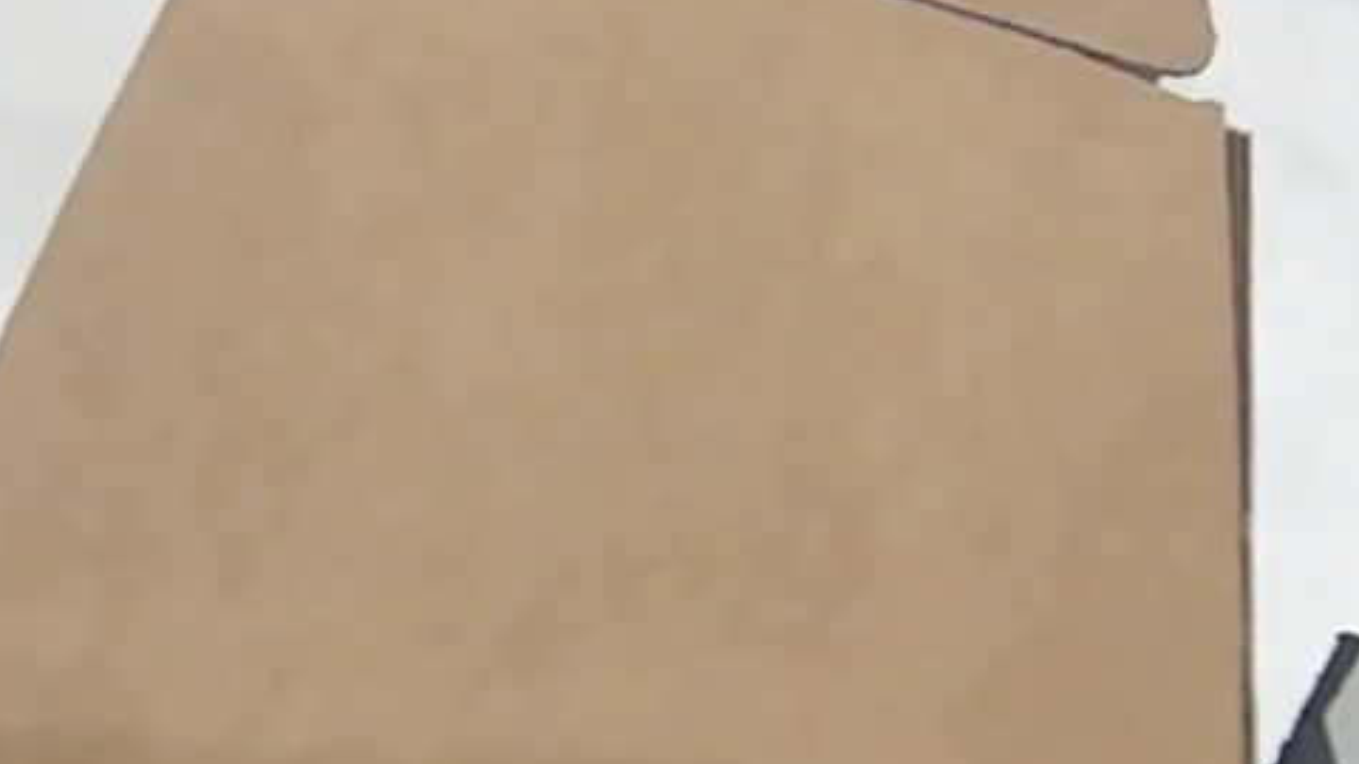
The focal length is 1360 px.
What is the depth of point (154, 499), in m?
0.079
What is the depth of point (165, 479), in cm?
7.9
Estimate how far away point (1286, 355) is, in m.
0.211
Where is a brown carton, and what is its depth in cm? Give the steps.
Location: (573, 558)
Opposite edges: (30, 282), (1245, 676)
Apparent size = sqrt((1245 - 30)**2 + (676 - 282)**2) = 1277 px
True size ~ 8.1 cm
Distance from the camera = focal length * true size / apparent size = 1360 * 8.1 / 1277 = 8.6 cm
